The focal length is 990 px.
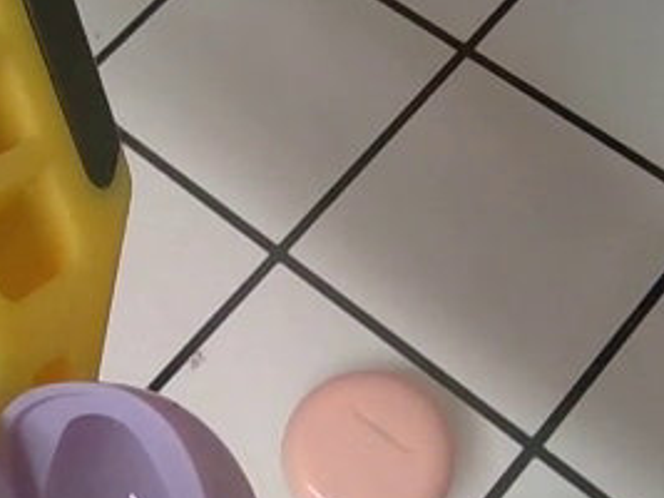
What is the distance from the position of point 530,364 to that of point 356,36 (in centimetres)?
13.3

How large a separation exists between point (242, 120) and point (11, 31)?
251mm

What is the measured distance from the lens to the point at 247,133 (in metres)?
0.341

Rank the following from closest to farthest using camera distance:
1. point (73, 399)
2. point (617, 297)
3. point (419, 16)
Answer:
point (73, 399), point (617, 297), point (419, 16)

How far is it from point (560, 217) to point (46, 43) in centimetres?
25.2

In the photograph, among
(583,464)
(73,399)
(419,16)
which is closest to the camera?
(73,399)

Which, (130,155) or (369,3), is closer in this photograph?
(130,155)

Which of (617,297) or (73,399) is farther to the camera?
(617,297)

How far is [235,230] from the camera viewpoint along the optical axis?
0.325 m

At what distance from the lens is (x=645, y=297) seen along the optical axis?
316 mm

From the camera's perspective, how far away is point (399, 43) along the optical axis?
0.356 meters

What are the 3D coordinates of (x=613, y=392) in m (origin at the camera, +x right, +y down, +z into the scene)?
(0.084, 0.044, 0.303)

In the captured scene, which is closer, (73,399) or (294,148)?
(73,399)

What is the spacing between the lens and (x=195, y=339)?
0.308 meters

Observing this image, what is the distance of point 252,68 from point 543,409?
153mm

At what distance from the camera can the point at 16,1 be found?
94 millimetres

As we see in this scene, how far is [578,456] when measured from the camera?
0.294 meters

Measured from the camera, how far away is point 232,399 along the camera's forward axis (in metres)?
0.300

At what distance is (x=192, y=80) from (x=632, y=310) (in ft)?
0.544

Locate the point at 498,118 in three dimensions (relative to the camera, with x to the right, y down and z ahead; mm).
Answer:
(55, -43, 343)

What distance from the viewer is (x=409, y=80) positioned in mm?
350

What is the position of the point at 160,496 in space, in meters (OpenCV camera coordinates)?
(-0.015, 0.021, 0.082)
